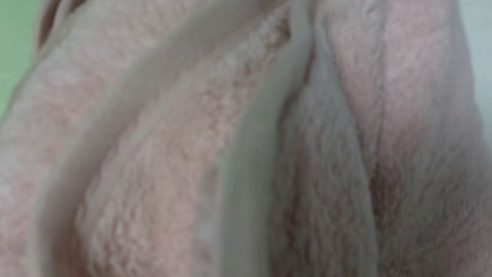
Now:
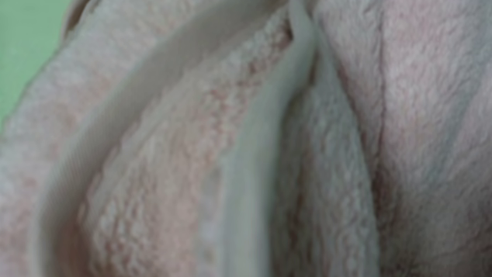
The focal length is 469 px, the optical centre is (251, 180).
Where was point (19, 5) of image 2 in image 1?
out of view
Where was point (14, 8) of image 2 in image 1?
out of view
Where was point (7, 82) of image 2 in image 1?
out of view
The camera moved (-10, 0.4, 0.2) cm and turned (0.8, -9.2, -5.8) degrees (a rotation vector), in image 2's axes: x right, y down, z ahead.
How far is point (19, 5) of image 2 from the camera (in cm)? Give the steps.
In image 1: out of view, so can't triangulate
Estimated depth ≈ 19.5 cm
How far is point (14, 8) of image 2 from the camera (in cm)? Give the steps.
In image 1: out of view, so can't triangulate
Estimated depth ≈ 19.6 cm
